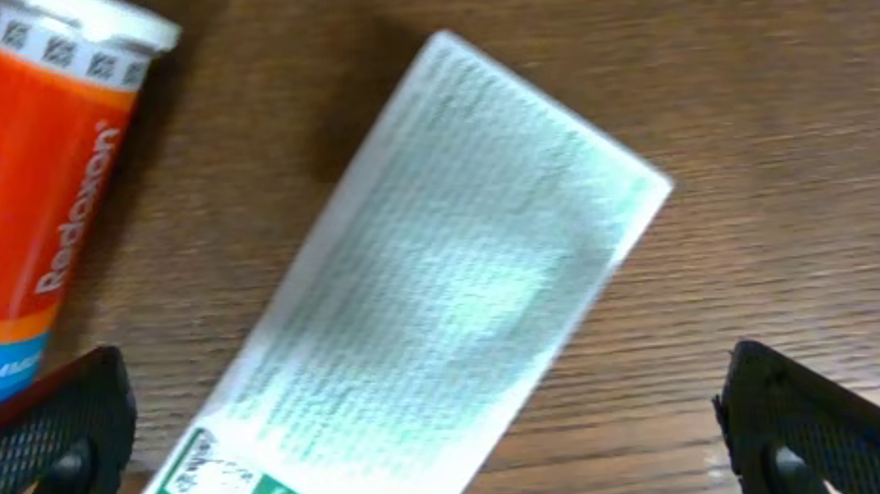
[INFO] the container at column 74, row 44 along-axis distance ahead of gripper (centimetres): 3.6
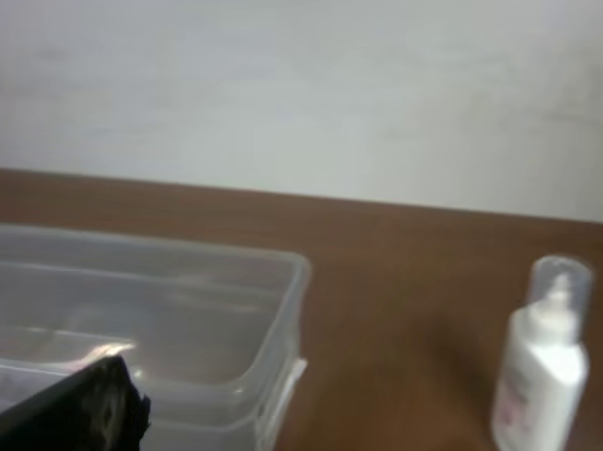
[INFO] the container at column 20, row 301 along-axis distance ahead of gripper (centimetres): 26.9
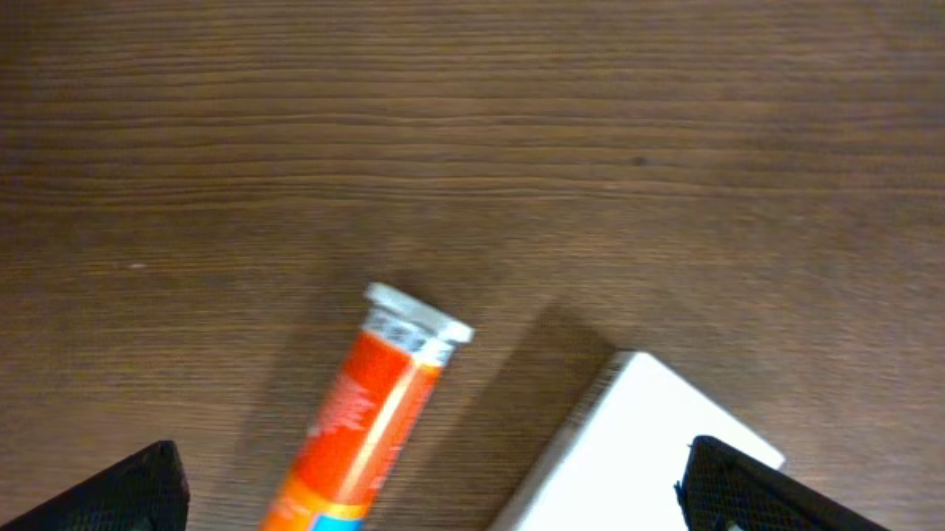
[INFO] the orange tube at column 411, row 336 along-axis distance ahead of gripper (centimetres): 6.1
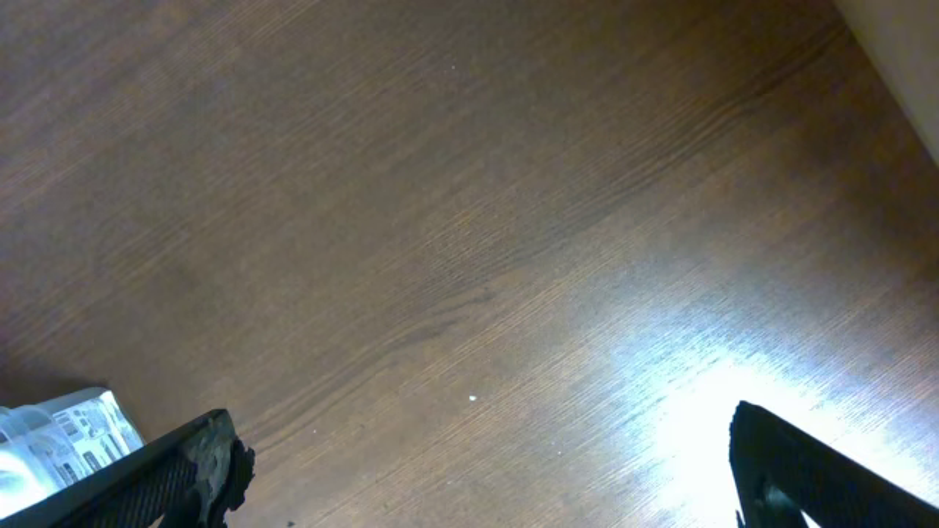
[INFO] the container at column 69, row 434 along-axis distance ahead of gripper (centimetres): 17.6
